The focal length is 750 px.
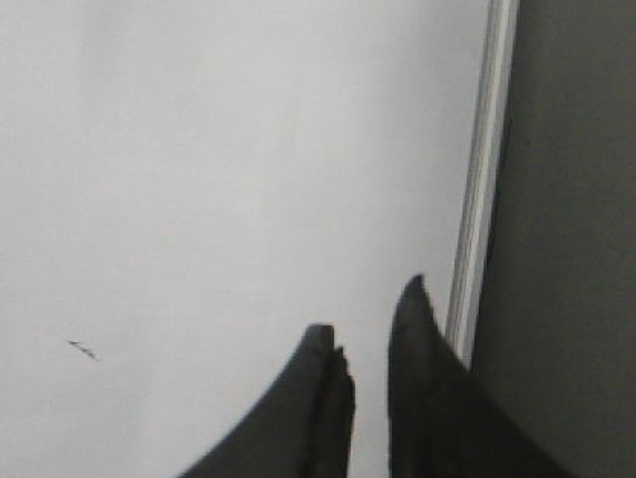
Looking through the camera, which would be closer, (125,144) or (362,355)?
(125,144)

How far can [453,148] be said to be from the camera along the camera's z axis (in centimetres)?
35.3

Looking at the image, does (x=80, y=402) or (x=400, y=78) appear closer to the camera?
(x=80, y=402)

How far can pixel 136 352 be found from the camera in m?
0.290

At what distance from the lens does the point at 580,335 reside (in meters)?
0.943

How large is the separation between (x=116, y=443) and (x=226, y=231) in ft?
0.291

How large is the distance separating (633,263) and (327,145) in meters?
0.718

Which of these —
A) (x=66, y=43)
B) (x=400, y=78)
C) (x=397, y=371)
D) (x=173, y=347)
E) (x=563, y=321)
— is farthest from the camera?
(x=563, y=321)

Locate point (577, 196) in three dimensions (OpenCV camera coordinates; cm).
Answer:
(33.8, -5.5, 95.4)

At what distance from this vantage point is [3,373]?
272mm

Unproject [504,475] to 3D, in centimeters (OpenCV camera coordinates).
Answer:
(1.9, 2.4, 7.8)

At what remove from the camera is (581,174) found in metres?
0.952

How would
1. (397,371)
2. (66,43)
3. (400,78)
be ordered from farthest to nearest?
(400,78) > (66,43) > (397,371)

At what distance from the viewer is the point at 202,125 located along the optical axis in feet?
0.960

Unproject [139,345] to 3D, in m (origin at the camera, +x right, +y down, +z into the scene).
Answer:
(-0.067, 0.040, 0.291)

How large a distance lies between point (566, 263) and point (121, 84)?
31.15 inches

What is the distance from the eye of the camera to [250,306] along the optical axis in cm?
31.0

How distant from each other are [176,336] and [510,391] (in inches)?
30.29

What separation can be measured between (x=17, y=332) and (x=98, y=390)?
0.118 feet

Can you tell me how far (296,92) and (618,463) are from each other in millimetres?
788

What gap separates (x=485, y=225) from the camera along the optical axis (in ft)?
1.199

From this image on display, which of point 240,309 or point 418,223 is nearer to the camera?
point 240,309

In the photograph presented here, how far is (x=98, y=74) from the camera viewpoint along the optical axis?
10.72 inches
